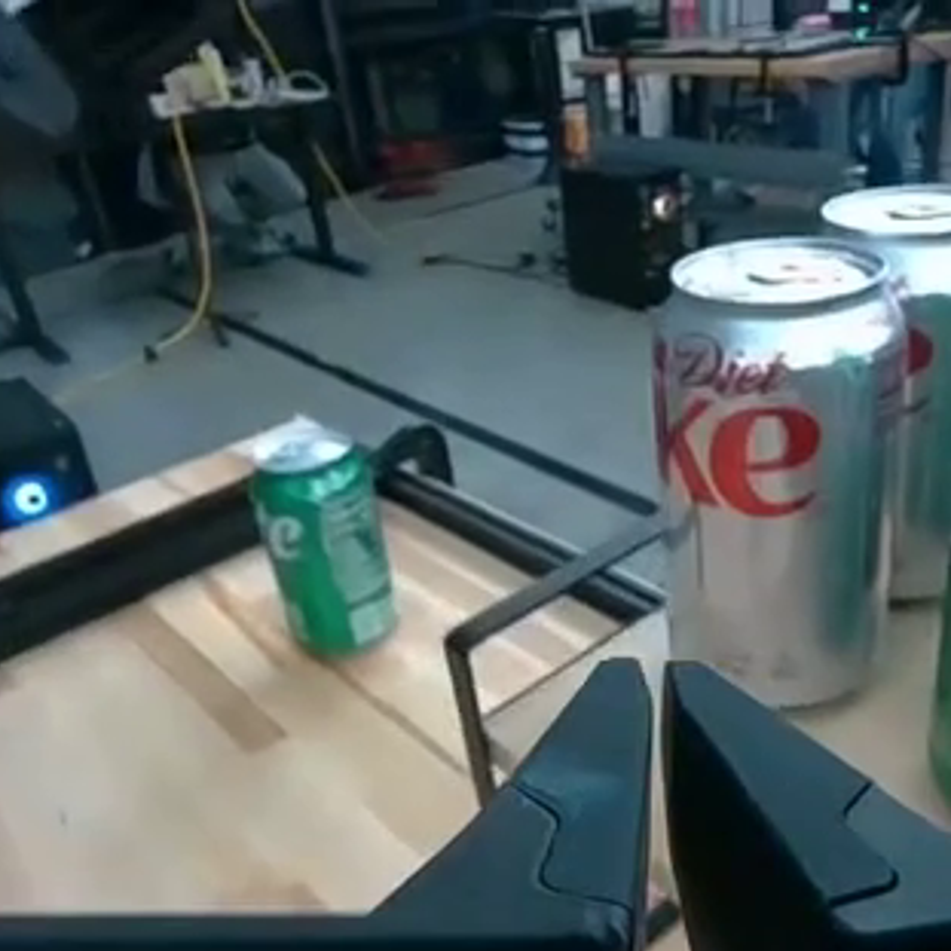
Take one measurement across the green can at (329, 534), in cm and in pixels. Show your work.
Actual size ≈ 6.3 cm
Edge pixels: (268, 550), (381, 521)
Size in pixels = √((381 − 268)² + (550 − 521)²) = 117 px
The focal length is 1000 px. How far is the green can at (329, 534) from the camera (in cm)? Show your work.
Distance from the camera = focal length × actual size / size in pixels = 1000 × 6.3 / 117 = 53.8 cm
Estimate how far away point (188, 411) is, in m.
3.17
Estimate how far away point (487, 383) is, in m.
3.12
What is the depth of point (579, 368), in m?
3.17
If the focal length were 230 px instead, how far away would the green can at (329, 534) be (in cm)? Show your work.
Distance from the camera = focal length × actual size / size in pixels = 230 × 6.3 / 117 = 12.4 cm
